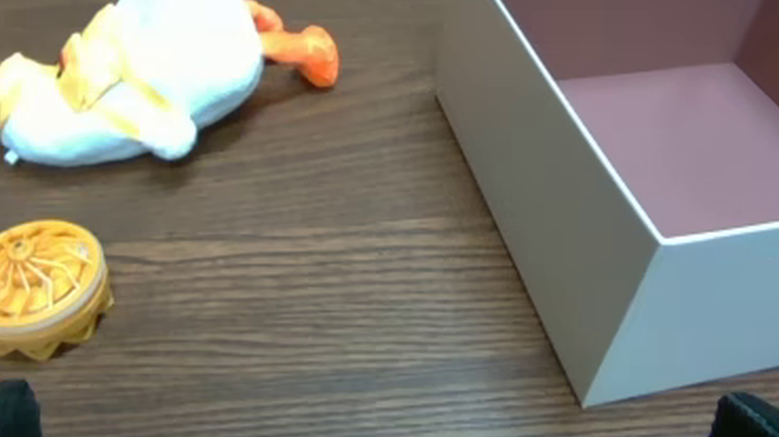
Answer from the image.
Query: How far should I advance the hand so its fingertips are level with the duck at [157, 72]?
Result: Around 220 mm forward.
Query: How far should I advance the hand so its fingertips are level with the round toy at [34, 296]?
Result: Around 129 mm forward.
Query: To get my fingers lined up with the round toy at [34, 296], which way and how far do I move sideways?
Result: It comes to 123 mm to the left.
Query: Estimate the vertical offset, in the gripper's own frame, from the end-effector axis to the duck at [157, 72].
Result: Move the gripper 21 mm down.
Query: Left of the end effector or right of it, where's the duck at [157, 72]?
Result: Pretty sure it's left.
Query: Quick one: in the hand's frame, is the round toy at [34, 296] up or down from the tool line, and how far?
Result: The gripper should go 75 mm down.
